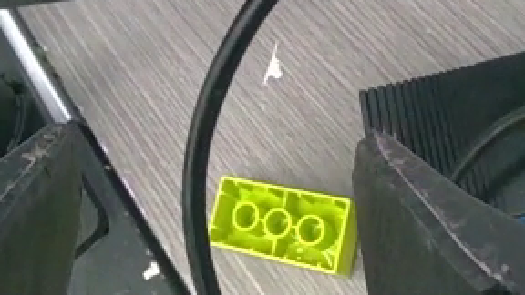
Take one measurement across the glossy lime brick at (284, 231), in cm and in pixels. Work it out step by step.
Actual size ~ 3.2 cm
Edges: (277, 261), (294, 190)
Size in the image = sqrt((294 - 277)**2 + (261 - 190)**2) = 73 px
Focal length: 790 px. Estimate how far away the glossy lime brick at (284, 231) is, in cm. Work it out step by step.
Depth = focal length * actual size / size in the image = 790 * 3.2 / 73 = 34.6 cm
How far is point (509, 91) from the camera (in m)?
0.318
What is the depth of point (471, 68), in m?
0.328
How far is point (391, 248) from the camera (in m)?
0.118
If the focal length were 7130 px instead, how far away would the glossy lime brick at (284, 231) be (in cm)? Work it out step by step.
Depth = focal length * actual size / size in the image = 7130 * 3.2 / 73 = 312.5 cm
